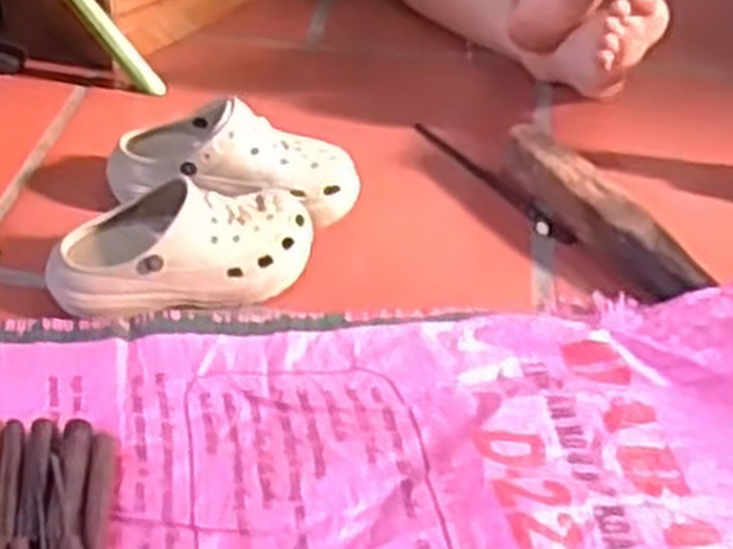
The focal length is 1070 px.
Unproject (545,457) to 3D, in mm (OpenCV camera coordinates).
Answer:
(114, 124, 813)

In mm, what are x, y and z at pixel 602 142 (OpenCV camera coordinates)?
(227, -139, 1184)

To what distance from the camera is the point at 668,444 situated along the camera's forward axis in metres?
0.842

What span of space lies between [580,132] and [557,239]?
0.198m

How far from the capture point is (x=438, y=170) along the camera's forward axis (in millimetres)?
1129

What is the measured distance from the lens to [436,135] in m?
1.176

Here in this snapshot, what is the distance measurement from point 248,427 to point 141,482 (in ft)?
0.321

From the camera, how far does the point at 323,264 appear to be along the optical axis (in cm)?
98.8

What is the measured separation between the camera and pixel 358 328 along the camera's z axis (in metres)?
0.933

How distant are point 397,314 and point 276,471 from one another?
0.211 meters

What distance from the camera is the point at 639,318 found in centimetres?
94.9

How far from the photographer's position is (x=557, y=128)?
1206mm

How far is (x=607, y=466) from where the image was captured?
0.825 metres

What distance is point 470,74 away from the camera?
4.219 feet

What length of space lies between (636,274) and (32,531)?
1.786 ft

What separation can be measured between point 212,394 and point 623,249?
377 mm

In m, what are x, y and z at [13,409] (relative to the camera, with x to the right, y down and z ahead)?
(-0.275, 0.108, 0.812)
